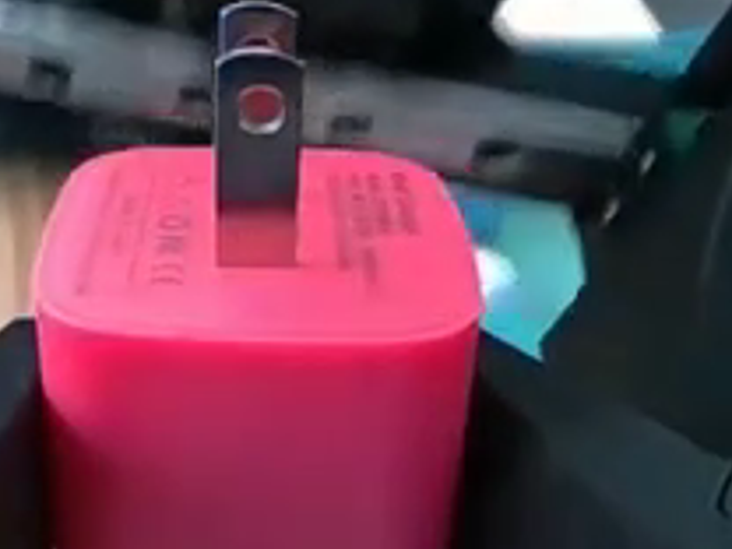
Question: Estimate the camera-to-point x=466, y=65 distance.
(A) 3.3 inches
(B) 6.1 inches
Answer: B

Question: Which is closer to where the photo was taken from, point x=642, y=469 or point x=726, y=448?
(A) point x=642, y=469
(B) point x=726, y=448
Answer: A

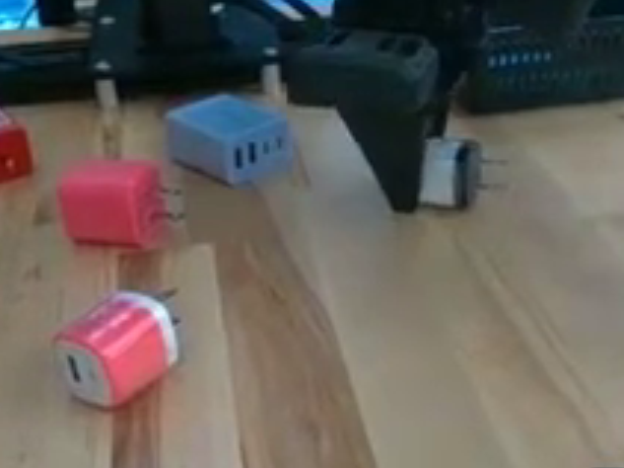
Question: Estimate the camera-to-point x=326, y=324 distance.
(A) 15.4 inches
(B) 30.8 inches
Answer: A

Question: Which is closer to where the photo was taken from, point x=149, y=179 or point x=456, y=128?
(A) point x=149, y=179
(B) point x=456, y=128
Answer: A

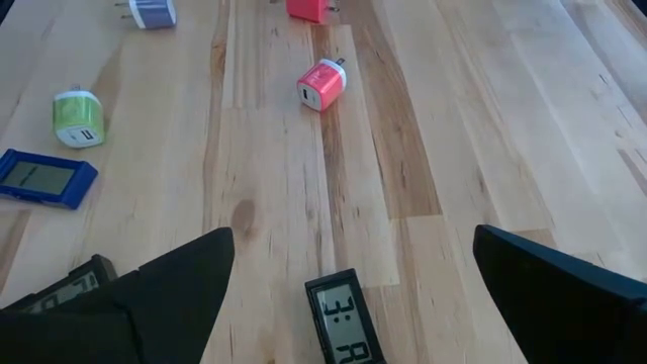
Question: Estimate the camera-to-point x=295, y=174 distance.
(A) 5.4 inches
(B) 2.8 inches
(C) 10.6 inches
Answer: C

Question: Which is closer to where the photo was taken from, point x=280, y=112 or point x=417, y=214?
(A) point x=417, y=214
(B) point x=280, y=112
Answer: A

